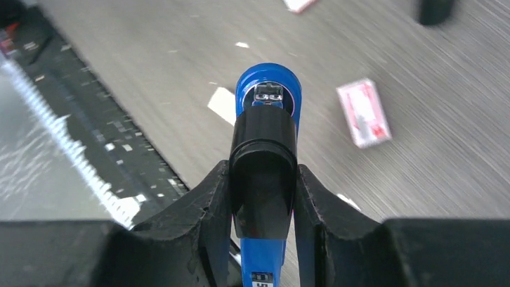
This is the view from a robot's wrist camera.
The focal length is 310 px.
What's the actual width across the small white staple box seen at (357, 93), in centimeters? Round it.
Something like 4 centimeters.
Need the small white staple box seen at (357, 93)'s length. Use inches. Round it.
Roughly 3 inches.
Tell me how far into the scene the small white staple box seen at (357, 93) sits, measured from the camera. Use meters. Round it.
Depth: 0.33 meters.
